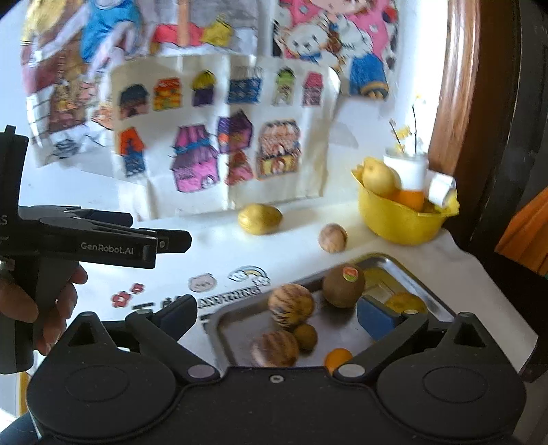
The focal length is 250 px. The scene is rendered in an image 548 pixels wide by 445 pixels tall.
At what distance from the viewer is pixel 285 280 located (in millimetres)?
366

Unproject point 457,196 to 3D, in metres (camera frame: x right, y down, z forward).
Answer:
(0.412, -0.088, 0.473)

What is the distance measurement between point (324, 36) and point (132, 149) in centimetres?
35.8

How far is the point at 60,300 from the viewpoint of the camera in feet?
0.433

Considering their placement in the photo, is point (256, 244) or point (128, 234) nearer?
point (128, 234)

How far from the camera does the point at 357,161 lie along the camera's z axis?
50.0 centimetres

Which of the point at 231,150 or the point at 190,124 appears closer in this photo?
the point at 190,124

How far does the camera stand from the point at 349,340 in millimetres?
286

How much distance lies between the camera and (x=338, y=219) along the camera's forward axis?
49.1cm

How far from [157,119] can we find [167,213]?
0.156m

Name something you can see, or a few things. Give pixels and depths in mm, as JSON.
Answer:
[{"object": "steel tray", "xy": [394, 262], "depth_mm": 380}, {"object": "yellow bowl", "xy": [401, 224], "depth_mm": 384}]

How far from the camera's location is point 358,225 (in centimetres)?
47.8

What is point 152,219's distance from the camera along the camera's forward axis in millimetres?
384

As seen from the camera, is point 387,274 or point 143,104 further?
point 387,274

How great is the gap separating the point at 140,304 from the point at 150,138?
24.1cm

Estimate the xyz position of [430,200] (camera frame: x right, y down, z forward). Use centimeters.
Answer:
(28.4, -6.6, 41.2)

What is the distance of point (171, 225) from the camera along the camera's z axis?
430 mm

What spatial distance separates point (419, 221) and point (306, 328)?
0.251 meters
